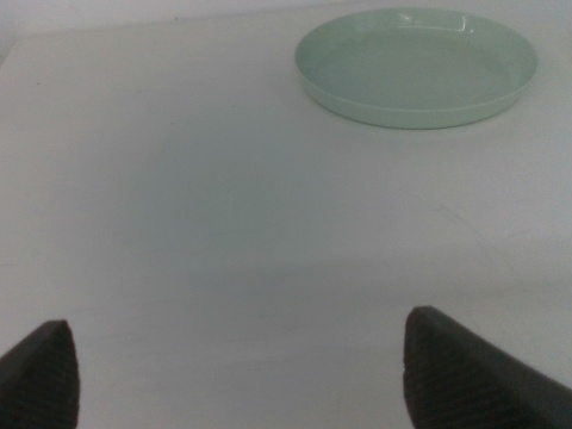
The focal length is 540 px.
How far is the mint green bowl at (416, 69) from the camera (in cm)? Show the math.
True span ≈ 17.9 cm
Edge pixels: (298, 68), (535, 68)
Span in the image = 535 − 298 = 237 px
Depth = focal length × true span / span in the image = 540 × 17.9 / 237 = 40.8 cm
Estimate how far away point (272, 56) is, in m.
0.497
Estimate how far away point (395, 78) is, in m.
0.440
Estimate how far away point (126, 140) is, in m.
0.407
